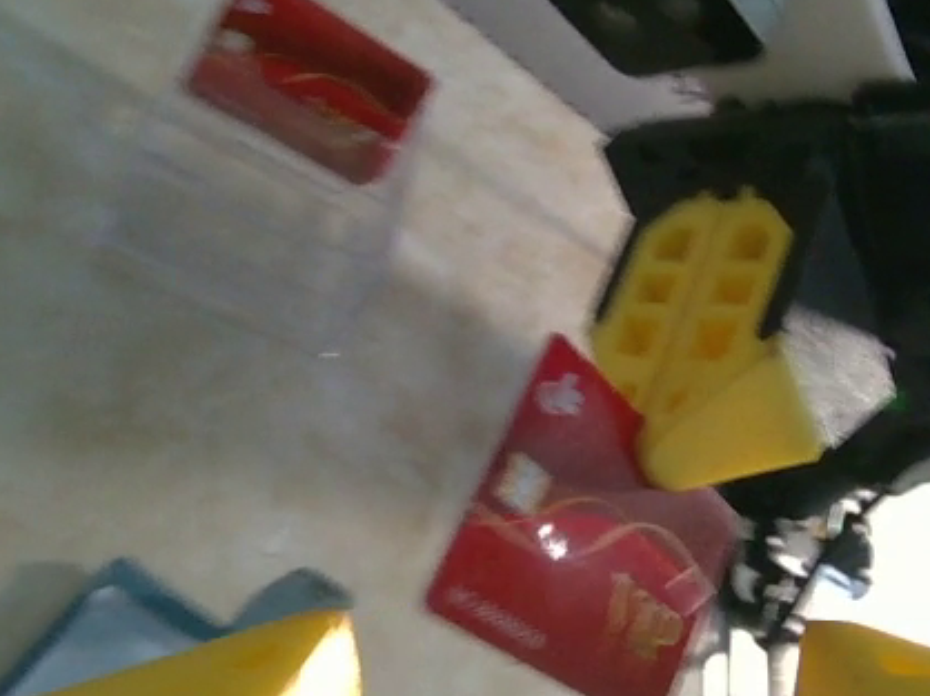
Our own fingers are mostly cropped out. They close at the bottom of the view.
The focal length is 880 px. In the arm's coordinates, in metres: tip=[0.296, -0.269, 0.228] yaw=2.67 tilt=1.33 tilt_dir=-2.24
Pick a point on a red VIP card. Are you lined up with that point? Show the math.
Red VIP card: pixel (285, 67)
Going straight down, the gripper lands: below the image
Gap right in the image ≈ -0.046 m
Gap up in the image ≈ 0.302 m
Image right, in the arm's axes = (cos(yaw), sin(yaw)) = (cos(2.67), sin(2.67)) = (-0.891, 0.454)
Image up, in the arm's axes = (-sin(yaw), cos(yaw)) = (-0.454, -0.891)
Move = gap right · image right + gap up · image up = -0.046 · (-0.891, 0.454) + 0.302 · (-0.454, -0.891) = (-0.096, -0.290) m
New position = tip + move = (0.296, -0.269) + (-0.096, -0.290) = (0.200, -0.559) m
Distance to move = √((-0.096)² + (-0.290)²) = 0.305 m
Lined up (within 0.02 m)? 0.305 ≥ 0.02, so no
